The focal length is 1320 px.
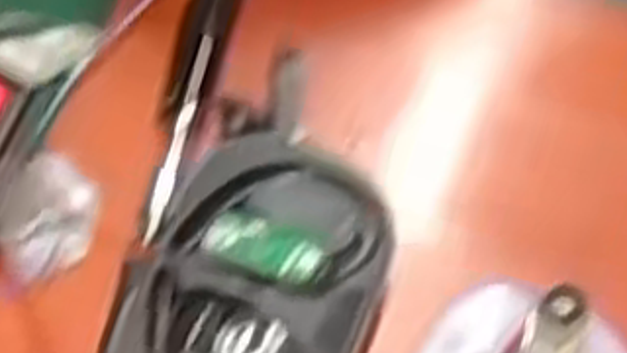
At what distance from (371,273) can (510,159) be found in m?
0.08

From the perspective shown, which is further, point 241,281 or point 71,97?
point 71,97

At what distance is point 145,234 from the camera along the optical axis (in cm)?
36.4

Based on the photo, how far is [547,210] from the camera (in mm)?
401

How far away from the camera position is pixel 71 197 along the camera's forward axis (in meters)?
0.36

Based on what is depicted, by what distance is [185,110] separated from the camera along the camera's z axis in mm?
376

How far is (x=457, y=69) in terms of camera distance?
0.40 m

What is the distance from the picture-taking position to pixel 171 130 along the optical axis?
37.4 cm

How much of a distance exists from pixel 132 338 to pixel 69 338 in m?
0.03

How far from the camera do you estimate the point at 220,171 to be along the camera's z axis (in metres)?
0.35

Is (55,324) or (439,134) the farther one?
(439,134)

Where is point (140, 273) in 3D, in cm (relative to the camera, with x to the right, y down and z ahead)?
(-4.5, 2.5, 34.0)

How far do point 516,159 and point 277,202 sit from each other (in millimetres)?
88

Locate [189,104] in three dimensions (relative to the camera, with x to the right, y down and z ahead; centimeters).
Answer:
(-3.6, -2.1, 37.6)

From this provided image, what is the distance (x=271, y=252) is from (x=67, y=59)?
10.5 centimetres

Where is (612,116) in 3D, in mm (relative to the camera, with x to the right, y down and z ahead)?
(87, -17, 396)

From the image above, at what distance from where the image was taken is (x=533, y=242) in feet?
1.32

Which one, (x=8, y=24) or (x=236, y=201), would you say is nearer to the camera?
(x=236, y=201)

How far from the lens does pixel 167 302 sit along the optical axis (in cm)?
33.6

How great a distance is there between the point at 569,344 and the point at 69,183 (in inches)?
5.57

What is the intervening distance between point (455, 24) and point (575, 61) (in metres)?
0.04
